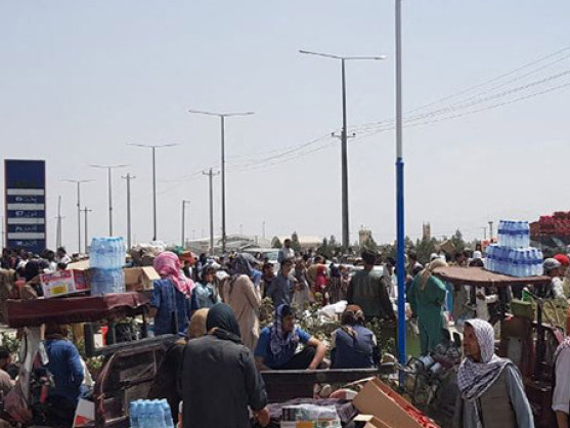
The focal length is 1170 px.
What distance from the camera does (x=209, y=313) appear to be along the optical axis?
8.12 m

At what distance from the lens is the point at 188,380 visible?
781cm

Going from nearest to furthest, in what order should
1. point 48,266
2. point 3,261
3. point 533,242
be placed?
point 48,266, point 3,261, point 533,242

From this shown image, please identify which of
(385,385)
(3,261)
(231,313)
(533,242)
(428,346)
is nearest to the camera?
(231,313)

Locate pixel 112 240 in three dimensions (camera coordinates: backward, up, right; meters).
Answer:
(-12.78, -0.28, -1.87)

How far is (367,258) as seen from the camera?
15400 millimetres

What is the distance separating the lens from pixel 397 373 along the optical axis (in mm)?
11431

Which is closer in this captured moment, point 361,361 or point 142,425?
point 142,425

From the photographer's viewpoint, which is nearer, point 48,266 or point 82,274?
point 82,274

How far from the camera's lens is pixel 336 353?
11261mm

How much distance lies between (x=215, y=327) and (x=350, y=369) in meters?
2.90

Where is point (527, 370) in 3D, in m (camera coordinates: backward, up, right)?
(-9.59, -1.30, 2.02)

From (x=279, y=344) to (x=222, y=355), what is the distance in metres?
3.75

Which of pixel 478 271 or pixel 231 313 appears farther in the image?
pixel 478 271

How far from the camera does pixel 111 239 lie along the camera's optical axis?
42.2ft

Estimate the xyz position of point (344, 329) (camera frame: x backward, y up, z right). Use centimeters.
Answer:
(-1144, -113, 58)

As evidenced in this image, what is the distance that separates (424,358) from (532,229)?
39.8m

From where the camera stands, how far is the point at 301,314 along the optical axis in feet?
65.0

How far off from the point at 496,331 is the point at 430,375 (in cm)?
376

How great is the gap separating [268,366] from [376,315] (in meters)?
4.82

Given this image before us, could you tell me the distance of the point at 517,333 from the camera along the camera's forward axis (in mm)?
9643

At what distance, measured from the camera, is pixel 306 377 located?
10151mm

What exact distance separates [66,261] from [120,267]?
1298cm
